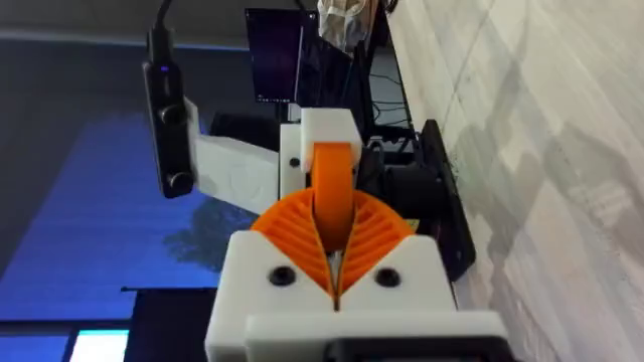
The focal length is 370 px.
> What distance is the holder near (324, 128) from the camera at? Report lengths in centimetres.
approx. 21.6 centimetres
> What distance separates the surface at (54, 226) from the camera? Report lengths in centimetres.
approx. 239.2 centimetres
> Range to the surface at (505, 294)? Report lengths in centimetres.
approx. 31.6 centimetres
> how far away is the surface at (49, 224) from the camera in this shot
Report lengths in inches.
approx. 94.4 inches
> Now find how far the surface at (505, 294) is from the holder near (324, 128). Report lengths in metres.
approx. 0.226 metres
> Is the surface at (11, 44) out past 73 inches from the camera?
yep
